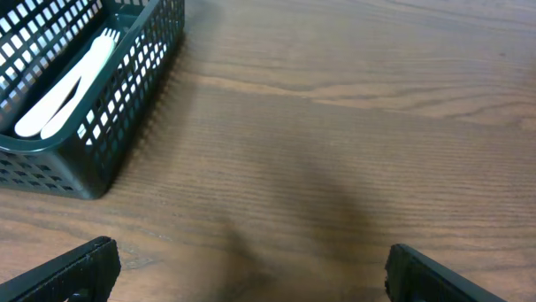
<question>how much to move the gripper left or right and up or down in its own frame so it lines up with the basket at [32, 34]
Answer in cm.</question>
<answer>Left: 20.8 centimetres, up: 6.6 centimetres</answer>
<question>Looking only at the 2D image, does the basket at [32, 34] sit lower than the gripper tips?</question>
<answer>No</answer>
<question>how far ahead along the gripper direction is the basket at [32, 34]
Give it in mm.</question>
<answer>About 220 millimetres</answer>
